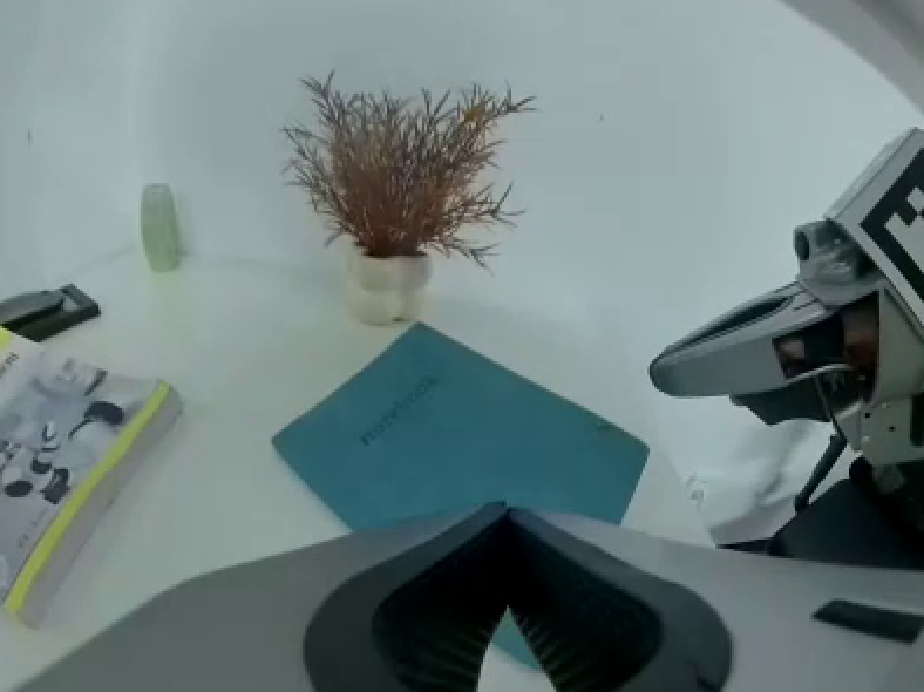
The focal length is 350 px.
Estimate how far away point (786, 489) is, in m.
0.852
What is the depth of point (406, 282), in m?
0.392
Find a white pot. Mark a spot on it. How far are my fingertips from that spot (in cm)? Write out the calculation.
Where the fingertips would meet: at (535, 488), depth ≈ 11.0 cm
White pot: at (385, 289), depth ≈ 38.0 cm
Forward = object depth - fingertip depth = 38.0 - 11.0 = 27.0 cm
Right of the fingertips ≈ -14.7 cm
Down from the fingertips ≈ -9.4 cm
Total distance = sqrt(forward^2 + right^2 + down^2) = sqrt(27.0^2 + (-14.7)^2 + (-9.4)^2) = 32.1 cm
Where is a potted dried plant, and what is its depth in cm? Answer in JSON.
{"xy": [392, 174], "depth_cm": 33.9}
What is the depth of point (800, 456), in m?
0.794
